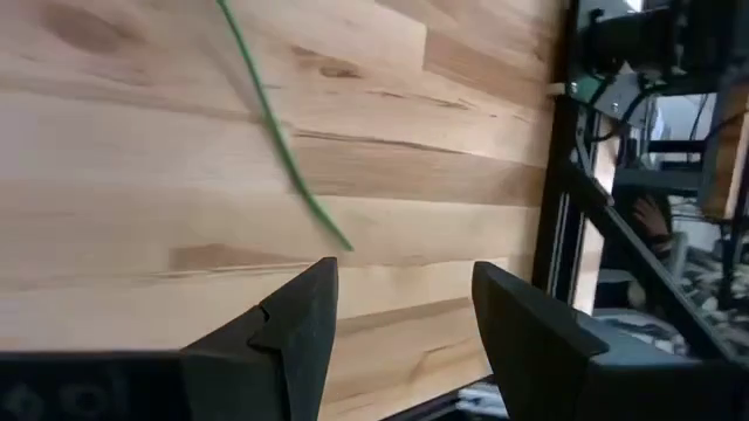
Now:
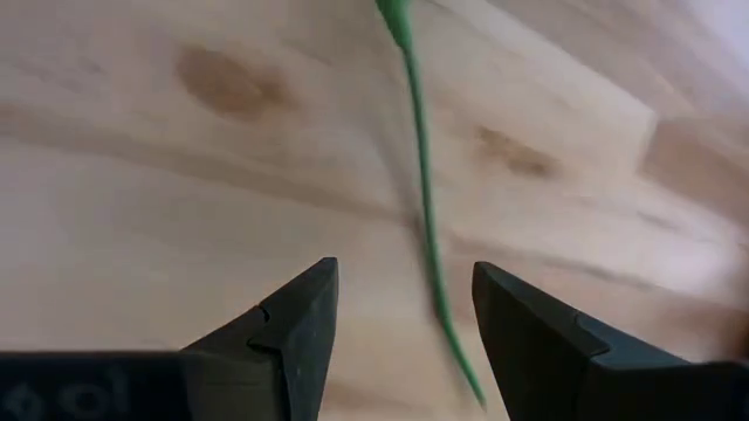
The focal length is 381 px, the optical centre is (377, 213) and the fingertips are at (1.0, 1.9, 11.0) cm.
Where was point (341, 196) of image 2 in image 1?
[199, 106]
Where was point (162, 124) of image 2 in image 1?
[42, 63]
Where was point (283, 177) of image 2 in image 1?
[151, 96]
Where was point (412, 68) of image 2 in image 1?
[227, 8]
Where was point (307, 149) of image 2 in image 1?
[163, 72]
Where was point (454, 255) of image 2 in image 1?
[298, 143]
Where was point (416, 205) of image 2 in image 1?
[258, 109]
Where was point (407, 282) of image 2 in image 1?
[268, 166]
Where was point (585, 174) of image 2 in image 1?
[382, 74]
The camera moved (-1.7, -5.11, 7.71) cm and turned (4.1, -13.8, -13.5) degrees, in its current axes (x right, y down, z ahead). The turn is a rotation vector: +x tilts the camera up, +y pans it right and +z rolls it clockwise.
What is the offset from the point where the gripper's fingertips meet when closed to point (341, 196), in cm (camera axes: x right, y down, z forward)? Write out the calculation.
In image 1: (199, 106)
Lens distortion: small
With the camera's turn undone = (199, 106) rotated by (-4.1, 13.8, 13.5) degrees = (326, 116)
Disparity in y = 116 - 196 = -80 px
Pixels from centre = 116 - 213 = -97 px
Depth = (focal length * move down - pixels from centre * move ahead) / disparity = (381 * (-5.11) - (-97) * 7.71) / (-80) = (-1946.91 - (-747.87)) / (-80) = -1199.04 / (-80) = 15.0 cm
Right of the camera = (x - centre x) * depth / focal length = (341 - 377) * 15.0 / 381 = -1.4 cm
Down from the camera = (y - centre y) * depth / focal length = (196 - 213) * 15.0 / 381 = -0.7 cm
Offset = (right, down, depth) - fingertips = (-1.4, -0.7, 15.0) - (1.0, 1.9, 11.0) = (-2.4, -2.6, 4.0) cm
Between the fingers? no
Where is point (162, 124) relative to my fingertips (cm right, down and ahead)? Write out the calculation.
In image 1: (42, 63)
Lens distortion: small
With the camera's turn undone = (42, 63) rotated by (-4.1, 13.8, 13.5) degrees = (216, 61)
Disparity in y = 61 - 124 = -63 px
Pixels from centre = 61 - 213 = -152 px
Depth = (focal length * move down - pixels from centre * move ahead) / disparity = (381 * (-5.11) - (-152) * 7.71) / (-63) = (-1946.91 - (-1171.92)) / (-63) = -774.99 / (-63) = 12.3 cm
Right of the camera = (x - centre x) * depth / focal length = (162 - 377) * 12.3 / 381 = -6.9 cm
Down from the camera = (y - centre y) * depth / focal length = (124 - 213) * 12.3 / 381 = -2.9 cm
Offset = (right, down, depth) - fingertips = (-6.9, -2.9, 12.3) - (1.0, 1.9, 11.0) = (-7.9, -4.8, 1.3) cm
Between the fingers? no
